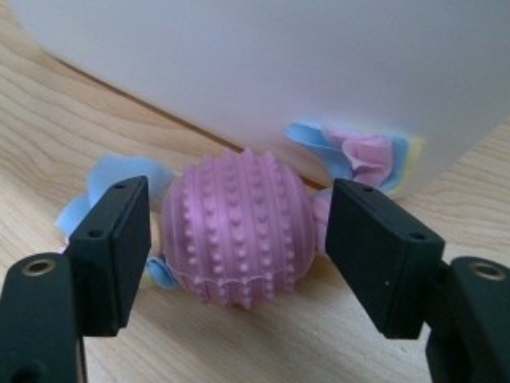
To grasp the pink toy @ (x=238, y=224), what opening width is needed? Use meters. 0.043 m
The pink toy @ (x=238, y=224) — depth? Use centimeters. 9.3 cm
